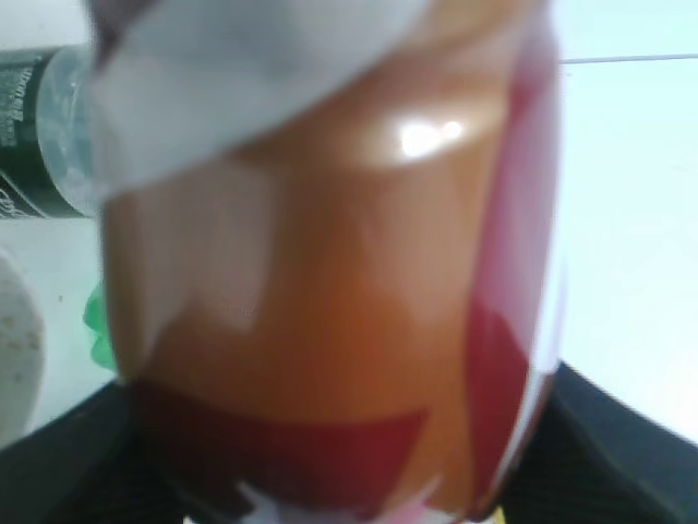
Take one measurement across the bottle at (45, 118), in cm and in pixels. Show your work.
Real size ≈ 5.2 cm
Edges: (44, 50), (48, 217)
Size in pixels = sqrt((48 - 44)^2 + (217 - 50)^2) = 167 px
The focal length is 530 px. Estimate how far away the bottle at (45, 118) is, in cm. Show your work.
Distance = focal length * real size / size in pixels = 530 * 5.2 / 167 = 16.5 cm
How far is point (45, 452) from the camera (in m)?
0.071
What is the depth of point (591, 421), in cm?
7.5
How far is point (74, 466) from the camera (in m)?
0.067
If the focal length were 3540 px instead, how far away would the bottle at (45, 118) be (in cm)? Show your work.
Distance = focal length * real size / size in pixels = 3540 * 5.2 / 167 = 110.2 cm
